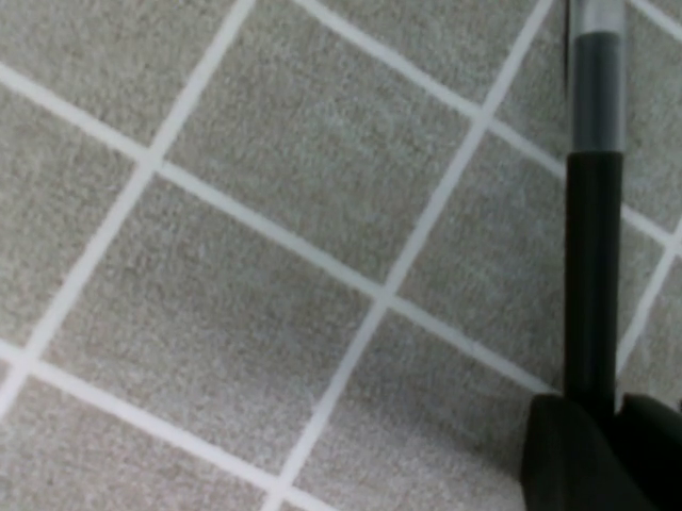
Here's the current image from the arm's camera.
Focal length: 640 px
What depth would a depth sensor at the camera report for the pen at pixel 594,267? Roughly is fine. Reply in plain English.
Measured from the camera, the pen at pixel 594,267 is 113 millimetres away.

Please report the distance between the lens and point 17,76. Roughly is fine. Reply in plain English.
Relative to the camera, point 17,76 sits at a depth of 107 millimetres.

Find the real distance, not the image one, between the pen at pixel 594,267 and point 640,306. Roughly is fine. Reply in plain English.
From the pen at pixel 594,267 to point 640,306 it is 15 millimetres.

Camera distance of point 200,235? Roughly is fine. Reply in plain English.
The distance between the lens and point 200,235 is 108 millimetres.

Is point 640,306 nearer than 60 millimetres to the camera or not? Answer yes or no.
No

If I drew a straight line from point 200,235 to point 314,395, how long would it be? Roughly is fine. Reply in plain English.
Measured point to point, point 200,235 and point 314,395 are 33 millimetres apart.

